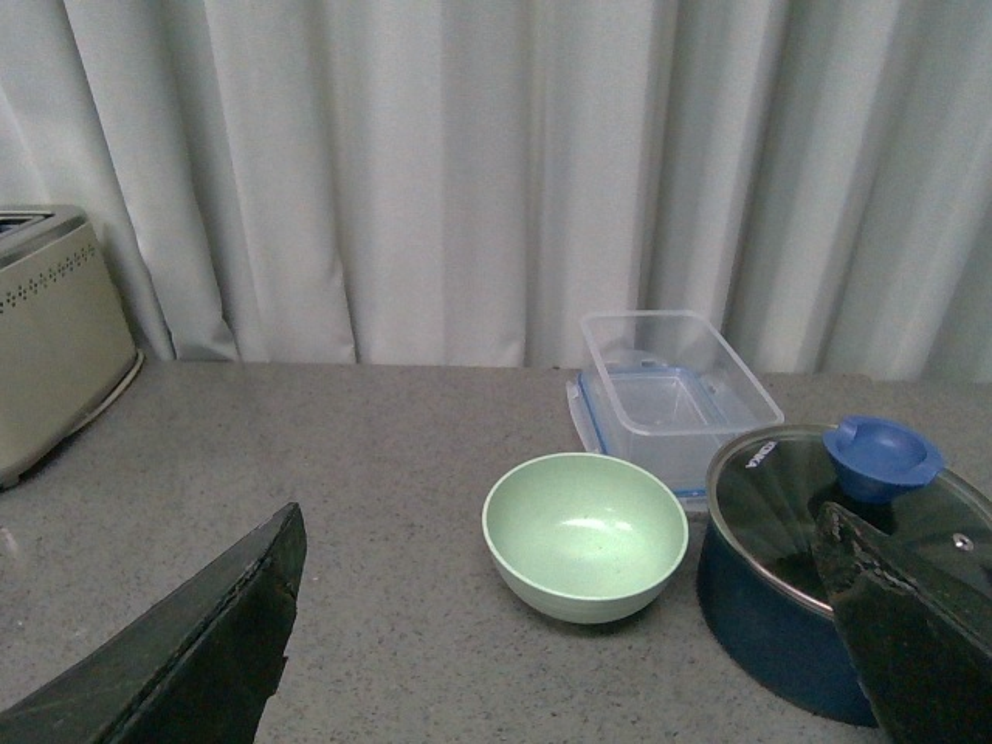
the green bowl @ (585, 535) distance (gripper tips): 38.0 centimetres
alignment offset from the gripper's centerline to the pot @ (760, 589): right 13.8 centimetres; down 20.2 centimetres
